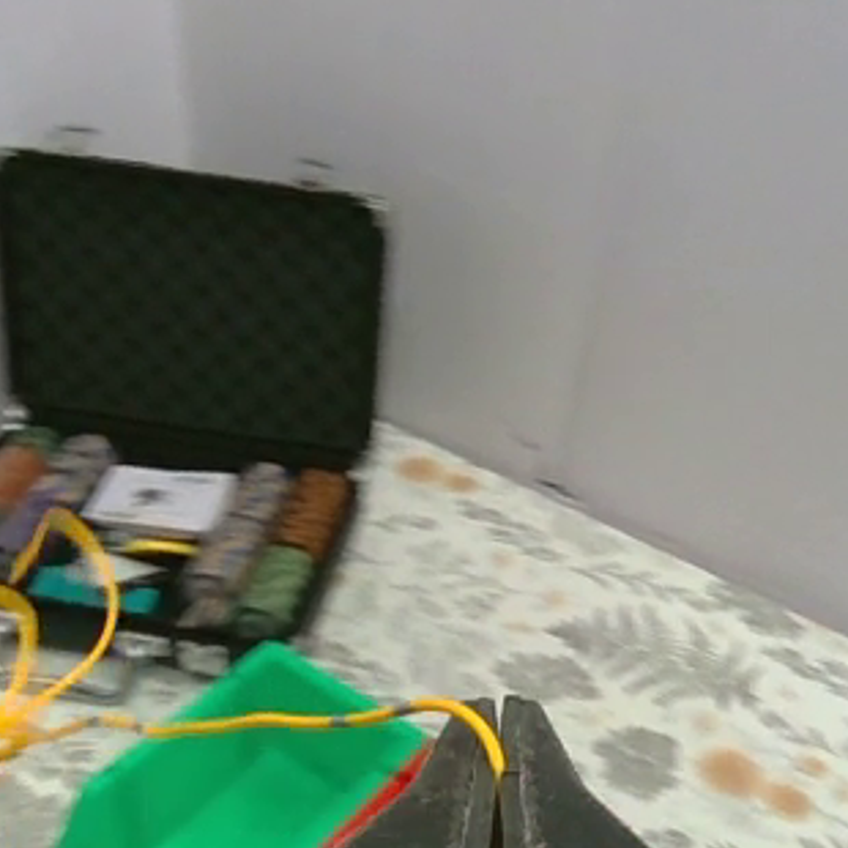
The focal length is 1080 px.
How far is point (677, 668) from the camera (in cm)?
76.5
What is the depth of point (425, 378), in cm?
94.3
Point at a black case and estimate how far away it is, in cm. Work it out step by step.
Position in the image: (190, 313)
Edges: (6, 360), (370, 424)
Apparent size = √((370 - 6)² + (424 - 360)²) = 370 px
Physical size ≈ 29.4 cm
Depth = focal length · physical size / apparent size = 1080 · 29.4 / 370 = 85.8 cm
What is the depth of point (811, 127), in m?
0.666
